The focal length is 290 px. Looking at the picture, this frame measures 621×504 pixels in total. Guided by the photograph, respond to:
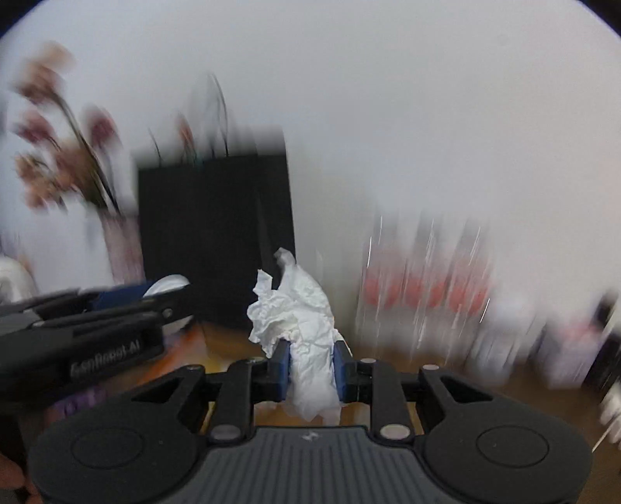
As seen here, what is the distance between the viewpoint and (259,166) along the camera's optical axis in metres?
0.326

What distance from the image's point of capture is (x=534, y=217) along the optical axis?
318 mm

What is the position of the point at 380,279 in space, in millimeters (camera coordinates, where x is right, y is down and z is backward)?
(92, 0, -386)

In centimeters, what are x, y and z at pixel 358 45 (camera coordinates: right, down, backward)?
(6.4, -32.3, -29.8)

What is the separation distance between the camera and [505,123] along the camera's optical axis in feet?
0.920

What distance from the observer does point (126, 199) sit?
50.0 centimetres

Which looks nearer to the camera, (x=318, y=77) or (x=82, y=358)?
(x=82, y=358)

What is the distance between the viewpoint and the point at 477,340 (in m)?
0.389

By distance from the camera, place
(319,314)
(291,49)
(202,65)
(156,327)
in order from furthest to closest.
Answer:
1. (202,65)
2. (291,49)
3. (319,314)
4. (156,327)

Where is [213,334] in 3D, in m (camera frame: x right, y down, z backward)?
(-0.140, 0.078, -0.387)

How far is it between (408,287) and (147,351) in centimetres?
33.8

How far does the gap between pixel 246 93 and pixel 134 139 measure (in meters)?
0.292

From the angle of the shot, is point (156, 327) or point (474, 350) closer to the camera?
point (156, 327)

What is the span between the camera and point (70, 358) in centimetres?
7.0

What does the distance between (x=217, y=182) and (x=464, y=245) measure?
1.112 ft

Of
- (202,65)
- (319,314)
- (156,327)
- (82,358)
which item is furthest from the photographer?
(202,65)

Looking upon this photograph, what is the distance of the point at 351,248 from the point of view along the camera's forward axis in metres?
0.437

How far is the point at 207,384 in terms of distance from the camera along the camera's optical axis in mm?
83

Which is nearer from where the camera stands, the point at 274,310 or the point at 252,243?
the point at 274,310

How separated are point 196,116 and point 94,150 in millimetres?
181

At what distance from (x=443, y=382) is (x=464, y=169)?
349mm

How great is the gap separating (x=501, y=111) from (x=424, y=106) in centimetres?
11.1

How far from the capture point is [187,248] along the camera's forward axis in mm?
399
